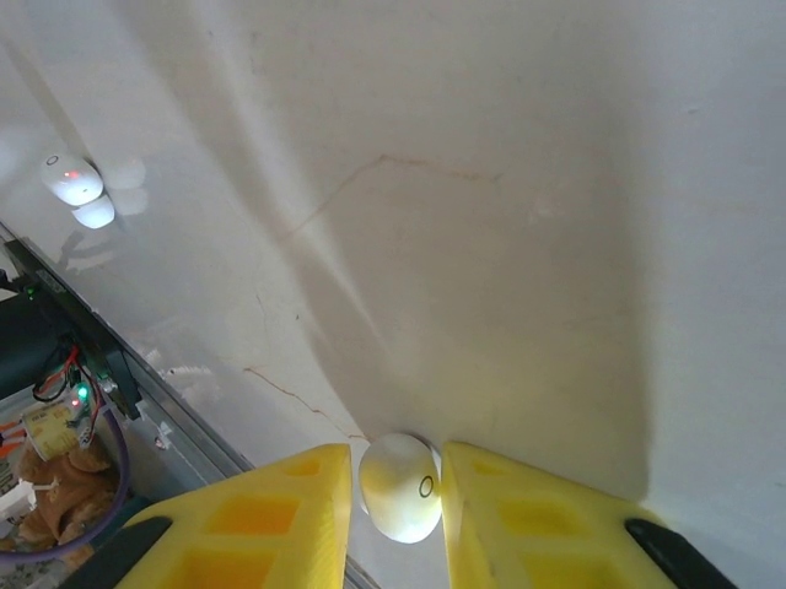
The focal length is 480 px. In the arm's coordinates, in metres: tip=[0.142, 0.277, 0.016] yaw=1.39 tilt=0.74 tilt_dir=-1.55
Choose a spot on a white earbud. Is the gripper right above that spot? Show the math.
White earbud: pixel (399, 491)
Going straight down, the gripper lands at: (397, 467)
Error right in the picture ≈ 0.003 m
Error up in the picture ≈ -0.001 m
Picture right, in the arm's axes = (cos(yaw), sin(yaw)) = (cos(1.39), sin(1.39)) = (0.180, 0.984)
Picture up, in the arm's axes = (-sin(yaw), cos(yaw)) = (-0.984, 0.180)
Move = error right · picture right + error up · picture up = 0.003 · (0.180, 0.984) + (-0.001) · (-0.984, 0.180) = (0.002, 0.003) m
Target = tip + move = (0.142, 0.277) + (0.002, 0.003) = (0.144, 0.280) m
Distance to move = √(0.002² + 0.003²) = 0.004 m
Lined up (within 0.02 m)? 0.004 < 0.02, so yes
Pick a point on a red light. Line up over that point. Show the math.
Red light: pixel (71, 179)
Going straight down, the gripper lands at: (397, 467)
Error right in the picture ≈ -0.138 m
Error up in the picture ≈ 0.023 m
Picture right, in the arm's axes = (cos(yaw), sin(yaw)) = (cos(1.39), sin(1.39)) = (0.180, 0.984)
Picture up, in the arm's axes = (-sin(yaw), cos(yaw)) = (-0.984, 0.180)
Move = error right · picture right + error up · picture up = -0.138 · (0.180, 0.984) + 0.023 · (-0.984, 0.180) = (-0.047, -0.132) m
Target = tip + move = (0.142, 0.277) + (-0.047, -0.132) = (0.095, 0.145) m
Distance to move = √((-0.047)² + (-0.132)²) = 0.140 m
Lined up before the move (within 0.02 m)? 0.140 ≥ 0.02, so no
